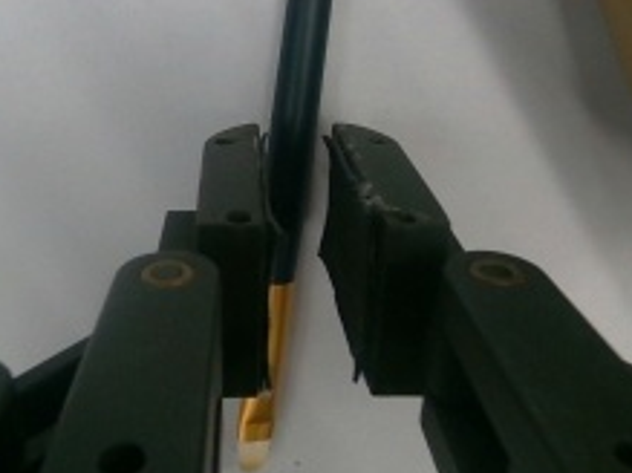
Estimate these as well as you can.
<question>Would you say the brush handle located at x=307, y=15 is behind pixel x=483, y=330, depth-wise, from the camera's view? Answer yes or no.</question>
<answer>Yes</answer>
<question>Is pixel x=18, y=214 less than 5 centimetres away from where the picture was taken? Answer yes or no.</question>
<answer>No</answer>
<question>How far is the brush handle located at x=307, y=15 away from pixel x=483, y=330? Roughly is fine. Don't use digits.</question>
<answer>Six centimetres</answer>
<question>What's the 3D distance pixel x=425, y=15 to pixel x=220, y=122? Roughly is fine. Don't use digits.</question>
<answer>Four centimetres</answer>
